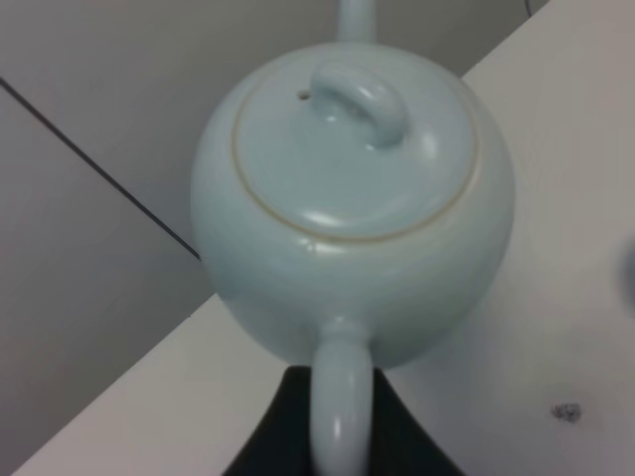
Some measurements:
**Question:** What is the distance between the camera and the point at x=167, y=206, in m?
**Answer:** Approx. 0.479 metres

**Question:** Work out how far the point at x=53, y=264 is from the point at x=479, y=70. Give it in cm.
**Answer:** Approx. 33.6 centimetres

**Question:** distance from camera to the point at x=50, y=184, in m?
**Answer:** Approx. 0.414 metres

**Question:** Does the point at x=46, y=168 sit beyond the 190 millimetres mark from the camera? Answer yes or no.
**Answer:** Yes

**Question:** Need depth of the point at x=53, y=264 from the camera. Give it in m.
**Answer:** Approx. 0.457 metres

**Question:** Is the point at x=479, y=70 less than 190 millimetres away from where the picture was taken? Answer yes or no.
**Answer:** No

